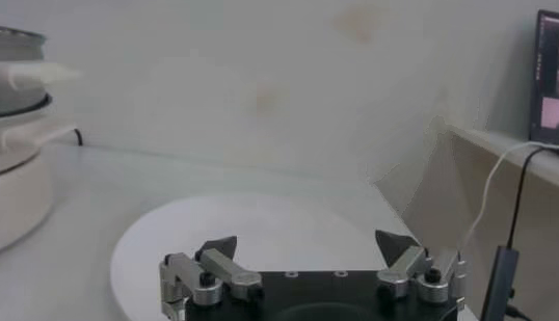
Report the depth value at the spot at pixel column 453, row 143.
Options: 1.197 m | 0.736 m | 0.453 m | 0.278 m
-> 0.736 m
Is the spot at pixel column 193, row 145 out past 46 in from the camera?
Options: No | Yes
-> No
